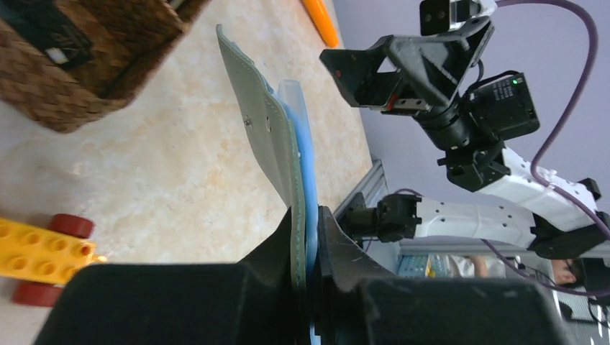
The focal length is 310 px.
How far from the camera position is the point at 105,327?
3.0 centimetres

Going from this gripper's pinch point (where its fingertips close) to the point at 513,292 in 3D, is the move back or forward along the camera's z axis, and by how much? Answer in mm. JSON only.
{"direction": "back", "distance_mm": 116}

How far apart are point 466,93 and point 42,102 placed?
40.2cm

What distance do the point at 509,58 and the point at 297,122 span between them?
2.576 feet

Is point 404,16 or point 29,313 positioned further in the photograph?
point 404,16

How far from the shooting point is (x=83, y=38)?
0.262 m

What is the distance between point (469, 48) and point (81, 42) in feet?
1.132

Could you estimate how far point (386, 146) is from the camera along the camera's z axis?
911 mm

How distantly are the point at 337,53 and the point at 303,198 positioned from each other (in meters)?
0.274

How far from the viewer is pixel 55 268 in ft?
0.675

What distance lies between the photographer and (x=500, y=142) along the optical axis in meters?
0.386

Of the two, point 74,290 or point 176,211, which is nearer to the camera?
point 74,290

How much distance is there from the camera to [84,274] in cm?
3.4

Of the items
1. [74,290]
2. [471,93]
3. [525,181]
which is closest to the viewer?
[74,290]

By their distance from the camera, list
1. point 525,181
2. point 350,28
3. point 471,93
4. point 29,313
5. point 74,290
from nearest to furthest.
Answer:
1. point 74,290
2. point 29,313
3. point 471,93
4. point 525,181
5. point 350,28

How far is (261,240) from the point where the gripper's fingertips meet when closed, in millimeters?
304

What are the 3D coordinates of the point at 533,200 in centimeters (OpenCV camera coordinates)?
(32.5, 4.0, 44.8)

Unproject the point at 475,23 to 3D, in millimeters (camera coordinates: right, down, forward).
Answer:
(157, -142, 293)

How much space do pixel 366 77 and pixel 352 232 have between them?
1.212 feet

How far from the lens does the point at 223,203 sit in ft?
1.258

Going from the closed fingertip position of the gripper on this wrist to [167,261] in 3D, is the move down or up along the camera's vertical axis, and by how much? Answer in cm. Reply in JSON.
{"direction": "down", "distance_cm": 7.0}

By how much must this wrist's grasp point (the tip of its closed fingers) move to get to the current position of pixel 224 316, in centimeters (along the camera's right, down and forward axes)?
(-1.0, -0.3, -11.5)

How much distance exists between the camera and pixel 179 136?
1.114 feet

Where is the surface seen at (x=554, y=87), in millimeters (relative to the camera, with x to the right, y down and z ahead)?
(542, -189, 680)

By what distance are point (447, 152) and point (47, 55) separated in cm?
42.9

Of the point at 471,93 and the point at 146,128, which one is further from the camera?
the point at 471,93

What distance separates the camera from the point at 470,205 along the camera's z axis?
1.853 feet
